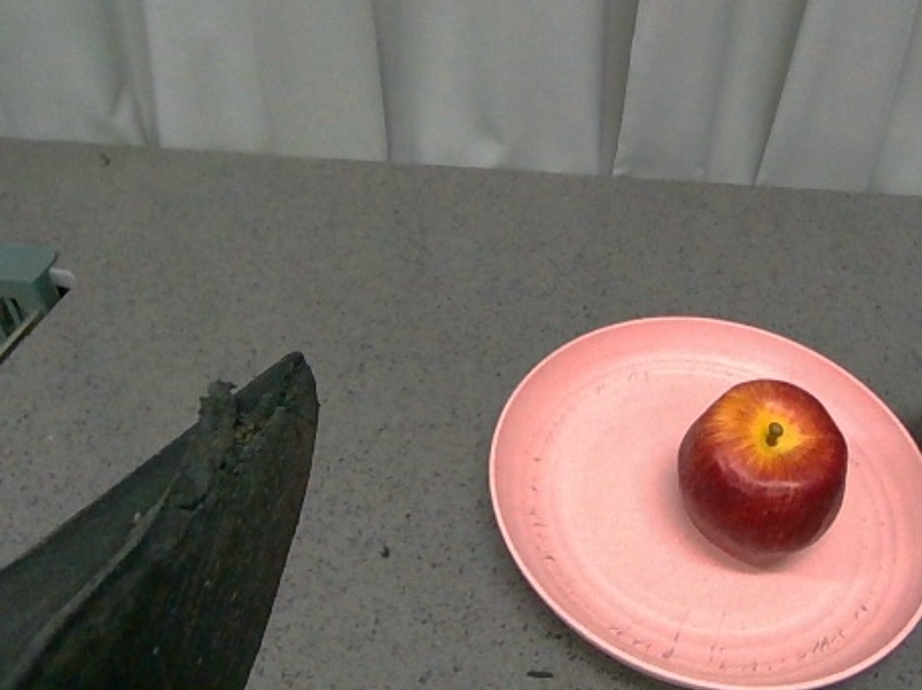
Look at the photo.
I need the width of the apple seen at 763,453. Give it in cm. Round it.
~8 cm.
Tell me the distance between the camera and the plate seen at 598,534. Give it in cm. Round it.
~40 cm.
